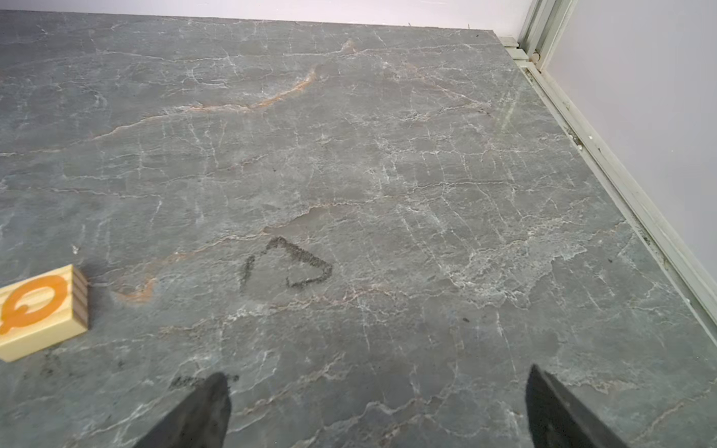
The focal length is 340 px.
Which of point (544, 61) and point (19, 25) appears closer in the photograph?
point (19, 25)

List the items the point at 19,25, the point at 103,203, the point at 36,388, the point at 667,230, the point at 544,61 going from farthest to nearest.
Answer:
the point at 544,61
the point at 19,25
the point at 667,230
the point at 103,203
the point at 36,388

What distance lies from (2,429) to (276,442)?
0.359ft

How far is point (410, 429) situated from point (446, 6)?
1.379ft

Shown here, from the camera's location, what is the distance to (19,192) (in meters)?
0.22

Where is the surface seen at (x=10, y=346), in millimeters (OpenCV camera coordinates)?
(-149, 48, 159)

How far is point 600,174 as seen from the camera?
0.28 metres

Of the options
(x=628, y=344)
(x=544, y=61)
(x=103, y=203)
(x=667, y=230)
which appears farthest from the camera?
(x=544, y=61)

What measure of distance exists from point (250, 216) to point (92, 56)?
0.24 metres

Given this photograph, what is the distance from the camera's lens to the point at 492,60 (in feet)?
1.17

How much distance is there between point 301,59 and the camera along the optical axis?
33.3 centimetres

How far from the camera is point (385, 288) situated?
0.19 m

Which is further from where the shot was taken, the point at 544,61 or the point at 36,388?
the point at 544,61

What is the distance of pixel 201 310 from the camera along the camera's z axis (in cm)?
18.2

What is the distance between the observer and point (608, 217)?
0.23m

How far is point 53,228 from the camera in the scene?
207 mm

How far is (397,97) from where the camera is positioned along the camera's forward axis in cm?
30.4

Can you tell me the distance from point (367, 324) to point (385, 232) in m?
0.06

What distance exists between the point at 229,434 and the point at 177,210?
0.12 metres

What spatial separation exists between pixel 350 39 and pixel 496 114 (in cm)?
17.8

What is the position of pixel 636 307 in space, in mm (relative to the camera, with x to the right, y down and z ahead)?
(161, 45, 193)

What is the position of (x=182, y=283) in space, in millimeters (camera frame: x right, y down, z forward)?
(-93, 29, 190)

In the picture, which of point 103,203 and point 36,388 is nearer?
point 36,388
